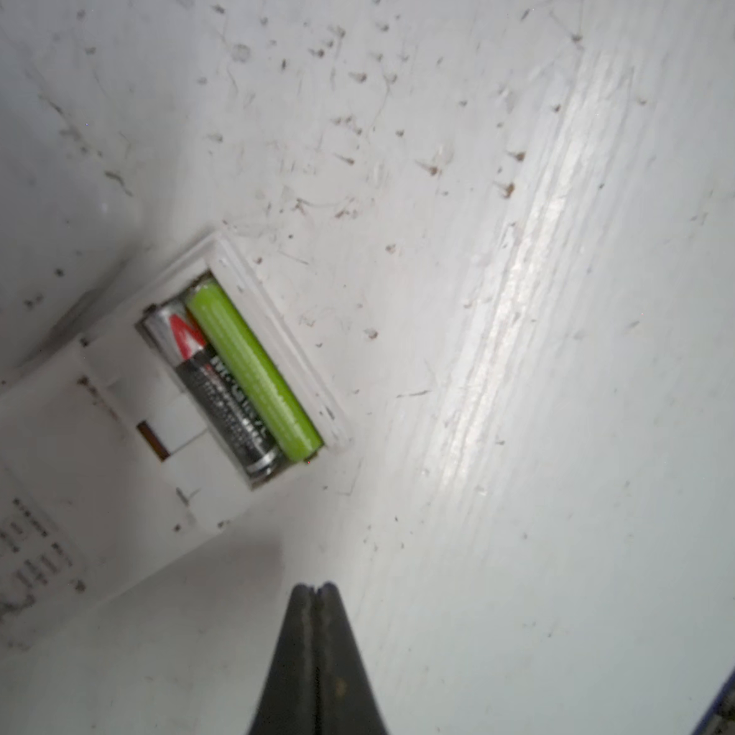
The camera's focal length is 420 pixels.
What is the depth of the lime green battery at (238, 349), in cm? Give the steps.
Real size ≈ 4.3 cm
Edges: (195, 284), (311, 456)
Apparent size = √((311 - 195)² + (456 - 284)²) = 207 px
Distance = focal length · real size / apparent size = 420 · 4.3 / 207 = 8.7 cm
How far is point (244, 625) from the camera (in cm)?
12.6
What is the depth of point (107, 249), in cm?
8.6
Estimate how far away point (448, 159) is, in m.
0.092
